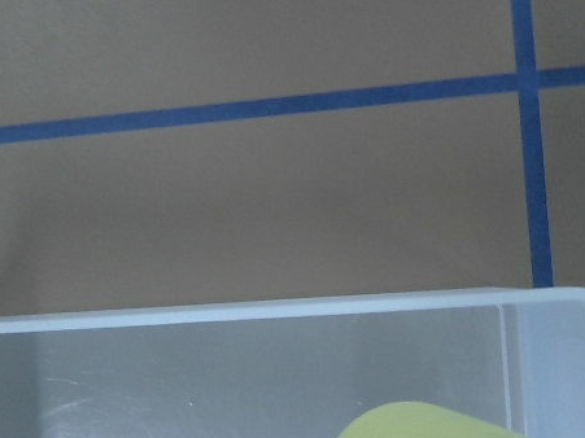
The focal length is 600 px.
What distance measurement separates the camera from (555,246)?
0.872ft

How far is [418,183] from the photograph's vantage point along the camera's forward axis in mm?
266

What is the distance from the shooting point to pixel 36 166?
0.27m

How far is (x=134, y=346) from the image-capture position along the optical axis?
26.7cm

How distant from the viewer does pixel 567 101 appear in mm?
265

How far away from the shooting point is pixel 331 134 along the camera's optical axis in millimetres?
266

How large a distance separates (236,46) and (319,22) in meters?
0.04

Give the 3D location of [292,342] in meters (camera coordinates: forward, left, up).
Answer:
(0.265, 0.000, -0.055)

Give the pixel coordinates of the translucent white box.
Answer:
(261,312)

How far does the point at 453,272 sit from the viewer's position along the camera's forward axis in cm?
26.6

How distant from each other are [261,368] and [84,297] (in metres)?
0.08

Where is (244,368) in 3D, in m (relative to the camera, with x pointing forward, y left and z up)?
(0.265, 0.021, -0.066)

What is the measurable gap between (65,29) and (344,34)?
12.2cm

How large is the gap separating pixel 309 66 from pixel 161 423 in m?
0.17

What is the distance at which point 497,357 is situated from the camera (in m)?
0.27
